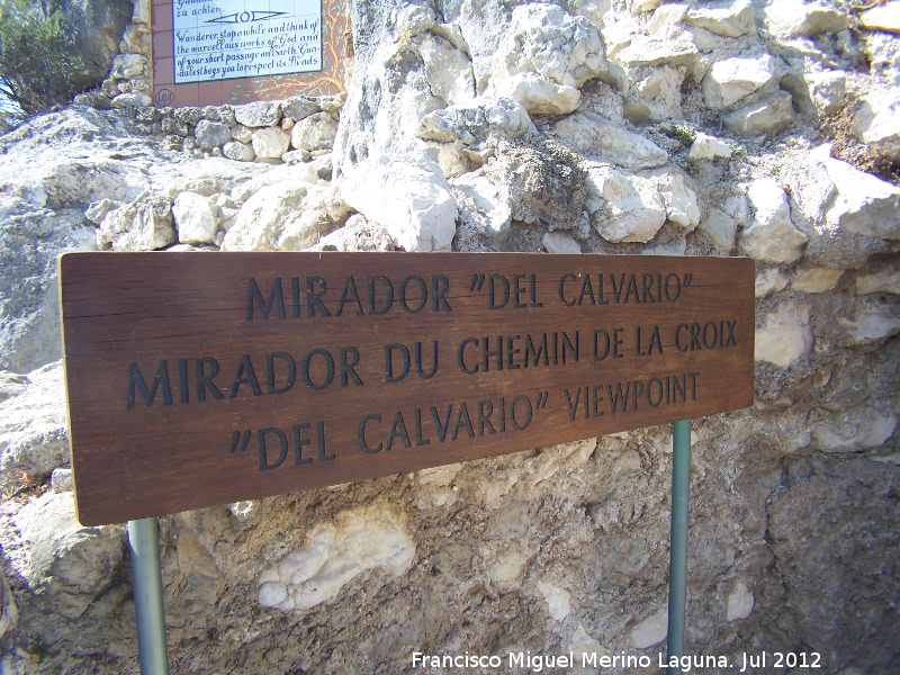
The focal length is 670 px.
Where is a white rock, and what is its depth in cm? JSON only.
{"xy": [340, 557], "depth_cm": 141.0}
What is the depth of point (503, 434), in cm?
118.2
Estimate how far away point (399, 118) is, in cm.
203.1
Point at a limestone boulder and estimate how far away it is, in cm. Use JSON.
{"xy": [68, 555], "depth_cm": 116.8}
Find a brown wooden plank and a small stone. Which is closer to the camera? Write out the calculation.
Brown wooden plank: pixel (358, 336), depth: about 105.4 cm
Small stone: pixel (772, 225), depth: about 174.7 cm
Compare the depths: 105.4 < 174.7
Closer: brown wooden plank
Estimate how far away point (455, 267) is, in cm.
112.6
